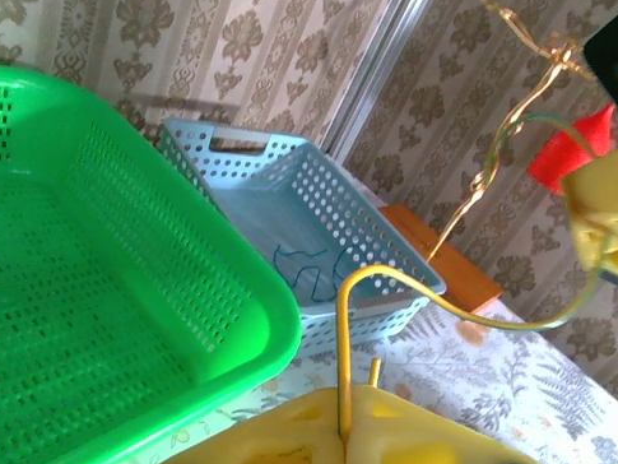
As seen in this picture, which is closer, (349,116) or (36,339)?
(36,339)

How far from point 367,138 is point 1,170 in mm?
595

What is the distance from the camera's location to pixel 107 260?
45.0cm

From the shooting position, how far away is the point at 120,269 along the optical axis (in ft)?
1.460

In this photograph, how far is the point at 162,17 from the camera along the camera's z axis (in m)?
0.562

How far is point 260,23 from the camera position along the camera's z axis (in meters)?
0.660

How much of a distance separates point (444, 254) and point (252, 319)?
427 millimetres

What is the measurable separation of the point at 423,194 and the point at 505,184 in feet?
0.470

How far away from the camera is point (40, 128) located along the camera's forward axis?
0.483 m

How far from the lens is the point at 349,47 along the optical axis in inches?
31.96

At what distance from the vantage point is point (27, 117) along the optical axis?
18.73 inches

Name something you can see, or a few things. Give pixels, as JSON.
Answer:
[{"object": "yellow cable", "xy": [421, 287]}, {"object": "blue cord", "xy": [307, 270]}]

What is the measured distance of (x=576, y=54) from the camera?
26.15 inches

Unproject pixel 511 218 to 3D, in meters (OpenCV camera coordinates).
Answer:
(0.316, -0.021, 0.756)

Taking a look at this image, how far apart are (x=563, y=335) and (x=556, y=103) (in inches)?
13.55

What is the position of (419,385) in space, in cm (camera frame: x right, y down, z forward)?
(11.2, 15.6, 49.7)

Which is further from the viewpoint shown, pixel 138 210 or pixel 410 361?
pixel 410 361

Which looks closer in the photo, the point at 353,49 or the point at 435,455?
the point at 435,455
